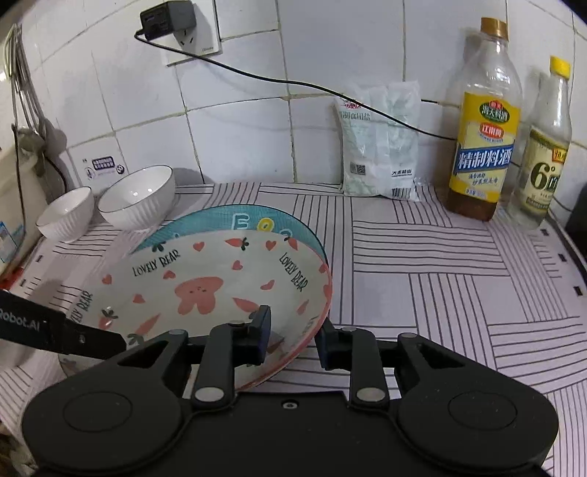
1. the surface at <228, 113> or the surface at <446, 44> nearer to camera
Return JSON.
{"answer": "surface at <446, 44>"}
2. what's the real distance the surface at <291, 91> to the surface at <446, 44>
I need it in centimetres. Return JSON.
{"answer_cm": 21.5}
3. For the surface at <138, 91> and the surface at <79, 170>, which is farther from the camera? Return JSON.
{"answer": "surface at <79, 170>"}
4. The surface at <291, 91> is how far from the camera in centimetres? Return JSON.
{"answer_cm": 30.6}
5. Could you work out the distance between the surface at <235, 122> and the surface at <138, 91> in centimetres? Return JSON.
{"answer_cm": 16.7}
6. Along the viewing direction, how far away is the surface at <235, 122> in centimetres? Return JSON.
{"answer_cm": 34.4}
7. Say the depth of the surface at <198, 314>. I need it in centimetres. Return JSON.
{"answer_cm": 20.2}
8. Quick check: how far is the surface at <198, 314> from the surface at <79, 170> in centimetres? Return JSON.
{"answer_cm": 47.3}
